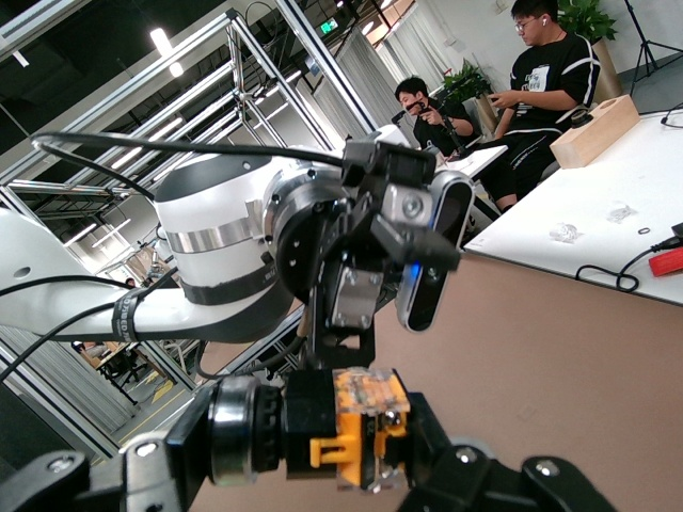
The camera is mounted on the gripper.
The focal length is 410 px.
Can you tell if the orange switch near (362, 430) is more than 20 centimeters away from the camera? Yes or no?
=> no
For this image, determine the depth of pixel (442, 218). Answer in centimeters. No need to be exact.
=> 23 centimeters
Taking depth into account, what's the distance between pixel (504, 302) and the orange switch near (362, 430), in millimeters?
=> 903 millimeters
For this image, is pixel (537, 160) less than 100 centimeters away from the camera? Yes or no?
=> no
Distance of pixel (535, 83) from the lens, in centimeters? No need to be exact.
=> 247 centimeters
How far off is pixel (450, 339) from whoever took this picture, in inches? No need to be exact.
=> 38 inches
